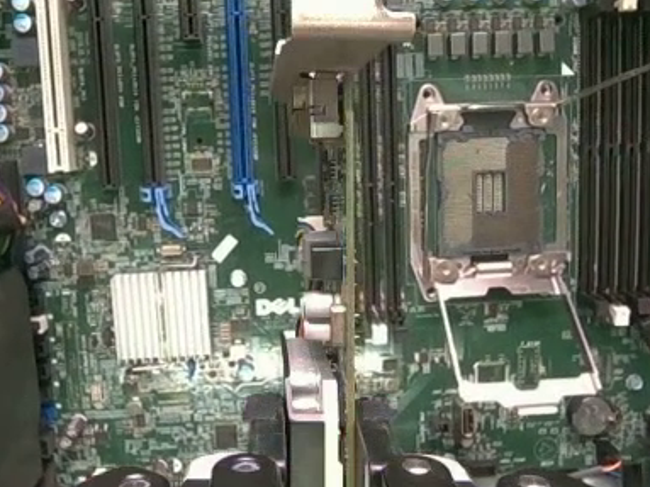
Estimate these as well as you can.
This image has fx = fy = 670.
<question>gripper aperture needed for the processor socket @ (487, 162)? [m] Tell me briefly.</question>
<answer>roughly 0.077 metres</answer>
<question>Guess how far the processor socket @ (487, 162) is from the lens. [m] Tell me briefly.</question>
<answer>Close to 0.314 metres.</answer>
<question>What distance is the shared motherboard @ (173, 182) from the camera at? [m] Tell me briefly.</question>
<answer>Somewhere near 0.311 metres.</answer>
